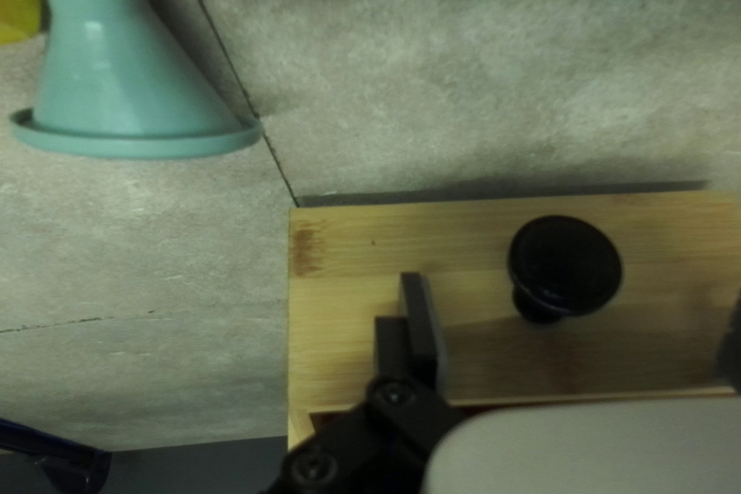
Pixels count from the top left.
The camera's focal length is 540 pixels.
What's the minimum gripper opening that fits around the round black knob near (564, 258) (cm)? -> Something like 3.2 cm.
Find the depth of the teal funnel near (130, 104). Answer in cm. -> The teal funnel near (130, 104) sits about 10.6 cm away.
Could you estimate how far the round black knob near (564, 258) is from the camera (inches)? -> The round black knob near (564, 258) sits about 6.2 in away.
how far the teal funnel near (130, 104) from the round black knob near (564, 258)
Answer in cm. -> I get 12.0 cm.
